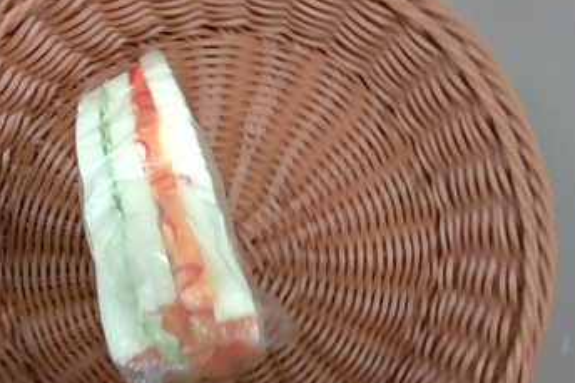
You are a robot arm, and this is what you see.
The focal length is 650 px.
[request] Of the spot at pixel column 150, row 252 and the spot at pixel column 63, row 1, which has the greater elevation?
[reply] The spot at pixel column 150, row 252 is higher.
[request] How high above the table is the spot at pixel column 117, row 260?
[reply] It's 4.6 in up.
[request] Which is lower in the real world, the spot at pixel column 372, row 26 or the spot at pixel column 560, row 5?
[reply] It's the spot at pixel column 560, row 5.
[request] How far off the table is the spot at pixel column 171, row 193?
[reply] It's 4.4 in up.
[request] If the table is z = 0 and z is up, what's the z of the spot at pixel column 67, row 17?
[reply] Its height is 1.5 in.
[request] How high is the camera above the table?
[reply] The camera is at 12.9 in.
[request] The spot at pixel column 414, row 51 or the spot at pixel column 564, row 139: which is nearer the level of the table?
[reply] The spot at pixel column 564, row 139 is lower.
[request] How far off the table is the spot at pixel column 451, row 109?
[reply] It's 1.5 in up.
